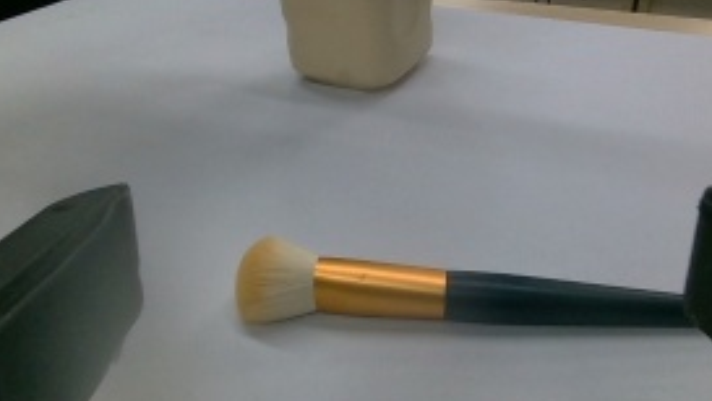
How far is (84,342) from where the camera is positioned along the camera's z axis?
76mm

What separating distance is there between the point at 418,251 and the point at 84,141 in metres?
0.222

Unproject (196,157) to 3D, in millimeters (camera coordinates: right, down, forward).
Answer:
(-87, -24, 311)

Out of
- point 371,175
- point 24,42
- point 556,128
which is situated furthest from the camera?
point 24,42

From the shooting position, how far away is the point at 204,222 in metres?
0.264

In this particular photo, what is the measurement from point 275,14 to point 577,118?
1.006 ft

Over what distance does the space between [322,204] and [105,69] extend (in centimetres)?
26.4

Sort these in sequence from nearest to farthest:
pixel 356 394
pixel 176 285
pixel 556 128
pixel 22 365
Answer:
pixel 22 365
pixel 356 394
pixel 176 285
pixel 556 128

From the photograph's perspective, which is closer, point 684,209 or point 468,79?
point 684,209

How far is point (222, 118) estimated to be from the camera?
0.348 meters

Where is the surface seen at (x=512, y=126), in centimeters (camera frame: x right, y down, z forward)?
(8.6, -4.1, 31.0)

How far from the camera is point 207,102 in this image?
0.368 m

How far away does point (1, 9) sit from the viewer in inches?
35.90

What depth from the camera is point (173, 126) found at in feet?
1.131

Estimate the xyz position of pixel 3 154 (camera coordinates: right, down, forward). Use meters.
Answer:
(-0.209, -0.027, 0.335)

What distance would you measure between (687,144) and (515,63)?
130 millimetres

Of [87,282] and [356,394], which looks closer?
[87,282]

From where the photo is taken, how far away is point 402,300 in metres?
0.200

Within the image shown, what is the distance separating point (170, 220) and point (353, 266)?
0.108 m

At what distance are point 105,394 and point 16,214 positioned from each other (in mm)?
137

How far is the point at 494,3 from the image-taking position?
1.791 feet

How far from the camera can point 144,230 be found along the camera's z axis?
0.264m

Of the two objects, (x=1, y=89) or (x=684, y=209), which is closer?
(x=684, y=209)
